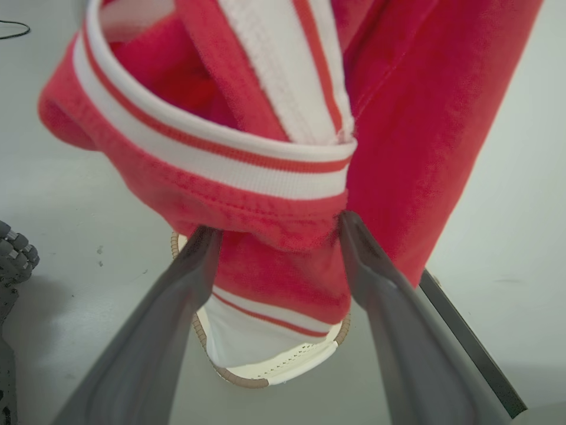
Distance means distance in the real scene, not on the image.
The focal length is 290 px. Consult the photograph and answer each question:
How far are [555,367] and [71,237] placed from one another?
2.919ft

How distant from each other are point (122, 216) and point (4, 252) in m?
0.217

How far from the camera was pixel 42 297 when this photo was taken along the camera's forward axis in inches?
19.32

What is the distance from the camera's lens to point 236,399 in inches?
18.32

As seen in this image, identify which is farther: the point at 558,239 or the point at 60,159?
the point at 60,159

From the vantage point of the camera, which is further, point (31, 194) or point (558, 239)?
point (31, 194)

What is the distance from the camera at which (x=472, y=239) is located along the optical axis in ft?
1.842

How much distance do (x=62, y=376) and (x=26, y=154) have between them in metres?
0.507

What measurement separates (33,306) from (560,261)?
0.882 m

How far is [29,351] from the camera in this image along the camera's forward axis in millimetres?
440

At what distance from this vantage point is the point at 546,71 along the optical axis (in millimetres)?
470

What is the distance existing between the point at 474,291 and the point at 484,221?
0.442 ft

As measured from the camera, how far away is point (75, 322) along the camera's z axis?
477 millimetres

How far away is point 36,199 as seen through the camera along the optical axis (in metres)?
0.591

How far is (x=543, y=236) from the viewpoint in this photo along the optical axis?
46.9cm

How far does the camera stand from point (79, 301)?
49.7cm

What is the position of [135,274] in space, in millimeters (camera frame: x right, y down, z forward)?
(-286, 120, 539)

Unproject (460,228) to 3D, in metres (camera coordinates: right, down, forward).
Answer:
(0.345, 0.032, 0.583)

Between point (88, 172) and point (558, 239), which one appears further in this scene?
point (88, 172)

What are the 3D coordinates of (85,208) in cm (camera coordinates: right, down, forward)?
(-42.0, -0.9, 59.4)

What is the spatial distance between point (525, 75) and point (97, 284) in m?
0.823
